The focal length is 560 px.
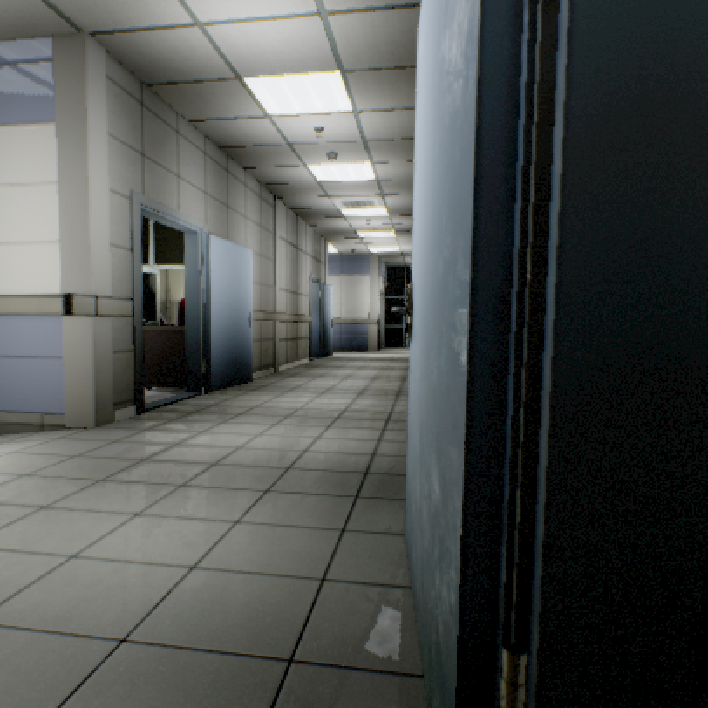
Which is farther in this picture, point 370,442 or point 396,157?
point 396,157

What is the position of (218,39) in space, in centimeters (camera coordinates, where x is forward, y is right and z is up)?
(472, -114, 262)

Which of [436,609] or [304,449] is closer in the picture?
[436,609]

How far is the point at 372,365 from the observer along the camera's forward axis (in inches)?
509

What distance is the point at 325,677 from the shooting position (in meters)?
1.43

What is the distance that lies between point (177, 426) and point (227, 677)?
3709 millimetres

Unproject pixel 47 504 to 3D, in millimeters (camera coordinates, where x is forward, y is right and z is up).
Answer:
(2706, -1548, -766)

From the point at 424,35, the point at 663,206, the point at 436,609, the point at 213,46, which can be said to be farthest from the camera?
the point at 213,46

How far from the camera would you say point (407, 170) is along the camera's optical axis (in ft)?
28.6

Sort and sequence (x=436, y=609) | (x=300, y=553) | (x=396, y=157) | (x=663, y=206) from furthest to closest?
(x=396, y=157), (x=300, y=553), (x=436, y=609), (x=663, y=206)

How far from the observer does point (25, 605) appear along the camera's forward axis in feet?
5.66

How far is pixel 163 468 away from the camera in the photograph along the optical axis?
3464 millimetres

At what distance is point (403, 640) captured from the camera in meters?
1.62

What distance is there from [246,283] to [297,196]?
2.92m

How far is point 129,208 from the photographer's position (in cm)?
533

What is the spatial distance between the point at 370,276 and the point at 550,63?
18.3 metres

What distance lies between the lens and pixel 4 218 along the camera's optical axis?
4786 millimetres

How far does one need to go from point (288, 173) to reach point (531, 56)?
28.0 feet

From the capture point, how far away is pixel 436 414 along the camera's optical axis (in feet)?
4.05

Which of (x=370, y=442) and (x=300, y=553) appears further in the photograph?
(x=370, y=442)

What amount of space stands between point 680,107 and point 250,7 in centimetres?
441

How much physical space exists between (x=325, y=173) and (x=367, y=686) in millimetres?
8354

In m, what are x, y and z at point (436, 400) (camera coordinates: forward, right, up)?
(1.24, 0.18, -0.11)
